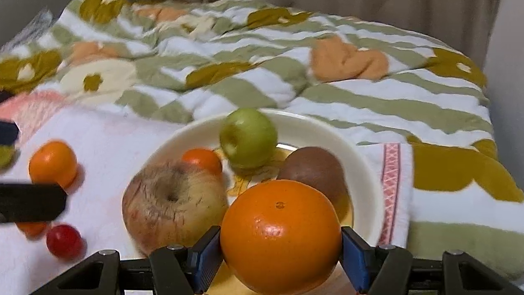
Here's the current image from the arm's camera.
**Question:** Held up as a printed transparency and seen from its printed side, which side of the green apple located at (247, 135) would the red tomato located at (63, 239) be on, right or left?
**Answer:** left

**Question:** Taking error as where the robot ended minus where it should be, in image x increasing rightward: if it should be at the green apple but ended at the red tomato located at (63, 239), is the error negative or positive?
**Answer:** negative

